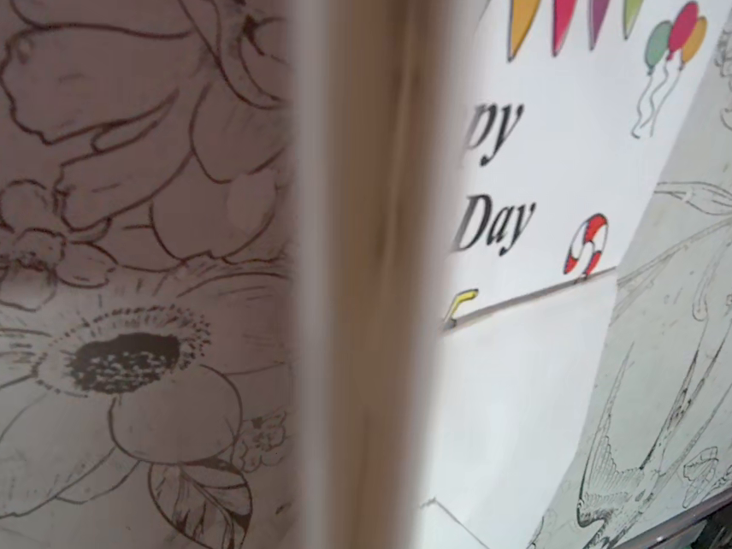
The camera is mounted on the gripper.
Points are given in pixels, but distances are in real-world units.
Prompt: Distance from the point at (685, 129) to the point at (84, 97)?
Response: Somewhere around 17.8 cm.

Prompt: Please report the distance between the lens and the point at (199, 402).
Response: The depth is 13.7 cm.

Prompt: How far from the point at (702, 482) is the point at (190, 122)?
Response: 40.8 cm or so.

